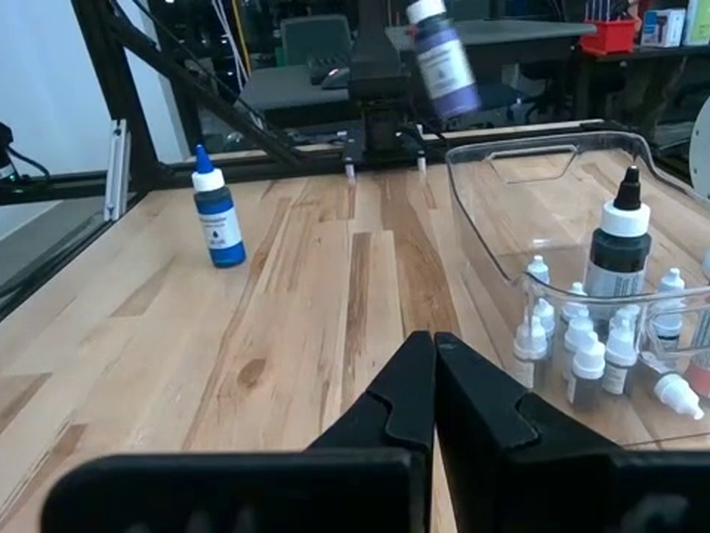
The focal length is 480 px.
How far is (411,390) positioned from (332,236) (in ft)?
1.540

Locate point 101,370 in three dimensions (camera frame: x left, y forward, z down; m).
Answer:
(0.188, 0.370, 0.078)

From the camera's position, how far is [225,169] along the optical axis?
771 millimetres

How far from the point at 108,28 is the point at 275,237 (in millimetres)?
380

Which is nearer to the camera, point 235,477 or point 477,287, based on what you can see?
point 235,477

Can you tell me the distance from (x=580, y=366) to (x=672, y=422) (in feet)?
0.206

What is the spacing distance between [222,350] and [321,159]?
1.439 ft

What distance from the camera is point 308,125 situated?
3.484 ft

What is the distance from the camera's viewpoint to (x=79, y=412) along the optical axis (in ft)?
1.096

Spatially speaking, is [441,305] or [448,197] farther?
[448,197]

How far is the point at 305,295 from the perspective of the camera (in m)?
0.432

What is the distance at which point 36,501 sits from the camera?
274 mm

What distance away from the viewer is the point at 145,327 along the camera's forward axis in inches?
16.43

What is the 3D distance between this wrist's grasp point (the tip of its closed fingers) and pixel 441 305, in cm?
28.9

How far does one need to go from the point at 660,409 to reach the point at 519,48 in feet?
3.357

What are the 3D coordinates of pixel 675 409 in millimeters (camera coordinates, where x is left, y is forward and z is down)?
(-182, 257, 81)

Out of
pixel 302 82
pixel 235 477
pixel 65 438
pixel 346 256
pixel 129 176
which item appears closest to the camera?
pixel 235 477

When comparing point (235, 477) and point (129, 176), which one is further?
point (129, 176)

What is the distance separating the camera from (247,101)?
111.3 cm

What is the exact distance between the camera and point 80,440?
31.0 centimetres

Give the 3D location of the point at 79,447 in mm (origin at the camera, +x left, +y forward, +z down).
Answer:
(169, 305, 111)

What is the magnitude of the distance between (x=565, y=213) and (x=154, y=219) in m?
0.513

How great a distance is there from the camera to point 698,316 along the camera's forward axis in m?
0.250

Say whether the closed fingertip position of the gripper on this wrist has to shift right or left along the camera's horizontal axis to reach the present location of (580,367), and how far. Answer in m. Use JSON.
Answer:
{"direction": "right", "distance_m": 0.109}

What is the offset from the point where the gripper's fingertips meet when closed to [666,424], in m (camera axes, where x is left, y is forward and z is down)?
(-0.159, 0.151, 0.071)

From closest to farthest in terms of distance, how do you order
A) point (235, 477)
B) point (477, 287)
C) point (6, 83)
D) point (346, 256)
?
point (235, 477)
point (477, 287)
point (346, 256)
point (6, 83)

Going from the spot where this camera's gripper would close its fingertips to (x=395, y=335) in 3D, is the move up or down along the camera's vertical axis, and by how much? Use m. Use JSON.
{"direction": "down", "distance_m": 0.033}
